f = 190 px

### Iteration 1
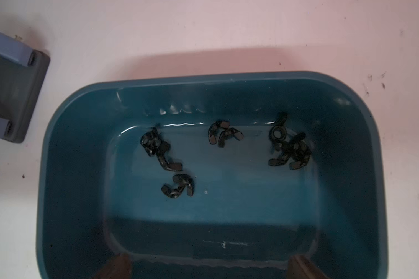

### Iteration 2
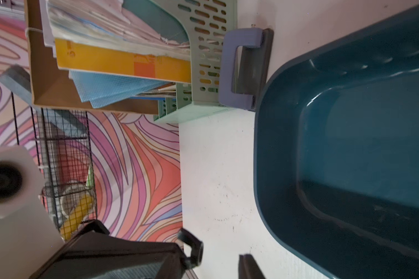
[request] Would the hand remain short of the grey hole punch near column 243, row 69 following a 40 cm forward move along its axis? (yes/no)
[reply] No.
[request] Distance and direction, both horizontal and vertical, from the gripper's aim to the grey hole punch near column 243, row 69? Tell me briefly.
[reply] Go 4.8 cm right and 7.6 cm up.
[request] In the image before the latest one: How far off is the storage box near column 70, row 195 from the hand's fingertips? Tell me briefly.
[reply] Around 15.1 cm, I'd say.
